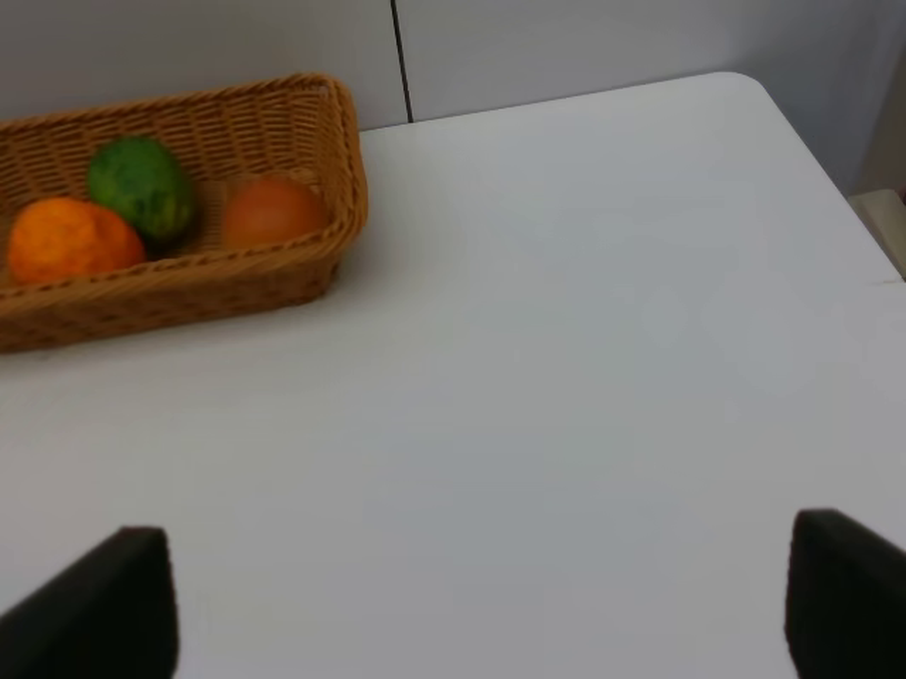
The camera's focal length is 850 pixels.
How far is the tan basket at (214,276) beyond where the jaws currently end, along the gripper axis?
14.2 inches
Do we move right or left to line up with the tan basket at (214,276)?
Left
